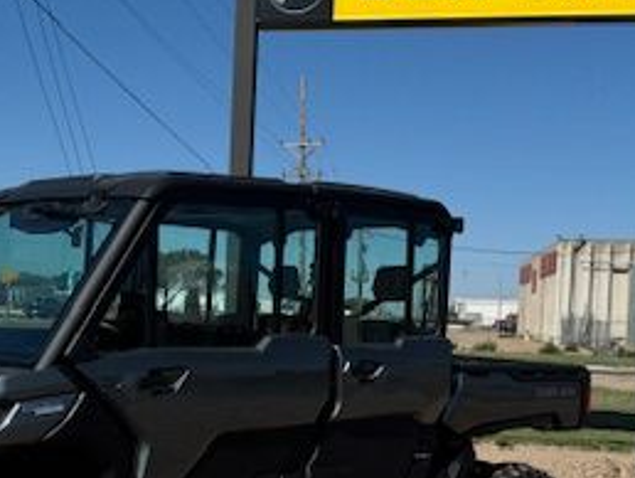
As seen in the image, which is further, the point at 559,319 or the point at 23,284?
the point at 559,319

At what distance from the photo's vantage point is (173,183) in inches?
188

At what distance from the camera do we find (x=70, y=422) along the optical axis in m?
4.31

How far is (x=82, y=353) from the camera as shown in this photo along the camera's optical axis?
175 inches

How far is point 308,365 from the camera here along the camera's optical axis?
510 centimetres

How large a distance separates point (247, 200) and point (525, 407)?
2181 mm

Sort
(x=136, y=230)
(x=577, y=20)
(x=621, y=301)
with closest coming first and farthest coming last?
(x=136, y=230)
(x=577, y=20)
(x=621, y=301)

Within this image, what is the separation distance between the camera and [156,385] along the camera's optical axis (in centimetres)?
456

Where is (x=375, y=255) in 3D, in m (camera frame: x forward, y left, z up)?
(5.60, -0.27, -0.08)

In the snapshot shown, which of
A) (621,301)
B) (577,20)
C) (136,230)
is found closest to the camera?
(136,230)

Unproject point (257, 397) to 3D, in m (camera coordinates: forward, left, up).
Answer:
(4.86, 0.25, -0.66)

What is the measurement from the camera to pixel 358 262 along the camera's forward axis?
18.0 feet

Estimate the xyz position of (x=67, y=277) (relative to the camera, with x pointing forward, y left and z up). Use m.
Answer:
(4.70, 1.02, -0.15)

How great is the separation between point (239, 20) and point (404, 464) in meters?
7.23

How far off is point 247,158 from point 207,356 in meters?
6.88

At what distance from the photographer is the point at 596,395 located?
20.7 metres

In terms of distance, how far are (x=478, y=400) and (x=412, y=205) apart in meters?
1.06

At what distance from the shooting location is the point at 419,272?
5.85m

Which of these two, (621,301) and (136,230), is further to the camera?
(621,301)

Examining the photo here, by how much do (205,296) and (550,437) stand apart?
9.54m

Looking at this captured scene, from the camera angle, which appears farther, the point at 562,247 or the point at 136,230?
the point at 562,247

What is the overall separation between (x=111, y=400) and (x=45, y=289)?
63 centimetres

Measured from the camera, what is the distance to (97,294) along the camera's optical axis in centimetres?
453
